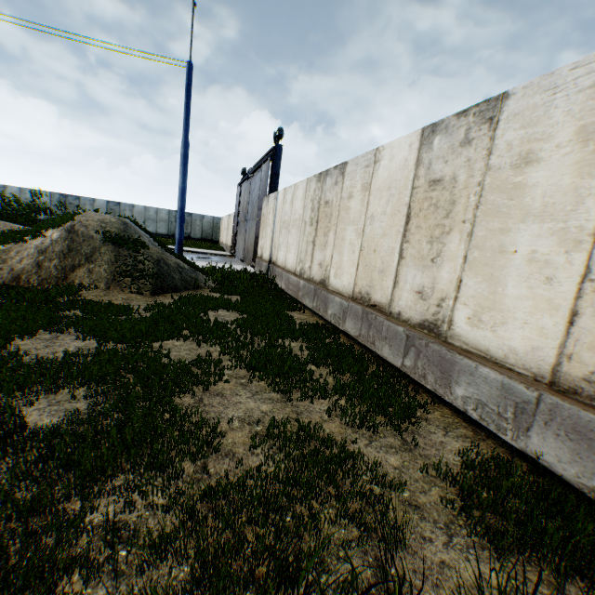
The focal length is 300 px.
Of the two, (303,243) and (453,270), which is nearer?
(453,270)

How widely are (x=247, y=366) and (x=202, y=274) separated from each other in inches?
255

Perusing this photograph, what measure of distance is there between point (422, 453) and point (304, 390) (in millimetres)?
1414

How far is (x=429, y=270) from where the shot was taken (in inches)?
165

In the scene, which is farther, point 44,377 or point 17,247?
point 17,247

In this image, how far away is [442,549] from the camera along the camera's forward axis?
1.97m

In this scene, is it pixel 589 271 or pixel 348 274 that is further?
pixel 348 274

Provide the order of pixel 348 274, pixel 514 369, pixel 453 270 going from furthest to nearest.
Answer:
pixel 348 274 → pixel 453 270 → pixel 514 369

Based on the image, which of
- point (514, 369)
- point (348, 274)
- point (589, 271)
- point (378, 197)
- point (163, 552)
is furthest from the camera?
point (348, 274)

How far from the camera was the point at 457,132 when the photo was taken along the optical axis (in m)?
3.89

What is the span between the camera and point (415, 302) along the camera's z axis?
174 inches

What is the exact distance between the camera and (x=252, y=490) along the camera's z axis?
2141 millimetres

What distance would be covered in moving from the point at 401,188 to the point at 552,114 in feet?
7.10

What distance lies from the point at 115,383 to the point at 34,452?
1.10m

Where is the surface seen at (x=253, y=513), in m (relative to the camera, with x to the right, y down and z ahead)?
(-0.30, 1.49, 2.05)

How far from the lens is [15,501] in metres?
1.86

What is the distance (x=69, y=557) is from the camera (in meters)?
1.56

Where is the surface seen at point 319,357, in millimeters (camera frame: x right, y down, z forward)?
(365, 1002, 4969)

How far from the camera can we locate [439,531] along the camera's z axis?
2105 mm

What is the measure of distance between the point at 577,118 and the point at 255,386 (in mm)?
4253

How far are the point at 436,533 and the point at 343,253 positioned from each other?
522 cm

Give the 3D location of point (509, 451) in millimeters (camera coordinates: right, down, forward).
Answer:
(2238, 1628, 3148)

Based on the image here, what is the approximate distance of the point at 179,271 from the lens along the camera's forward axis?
8875mm
